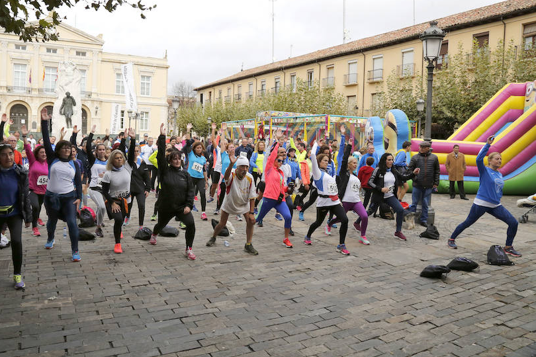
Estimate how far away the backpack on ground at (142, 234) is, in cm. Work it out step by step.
Edges: (132, 236), (151, 236)
Real size ≈ 32.7 cm
Size in the image = 151 - 132 = 19 px
Focal length ≈ 420 px
Distance = focal length * real size / size in the image = 420 * 32.7 / 19 = 722.8 cm
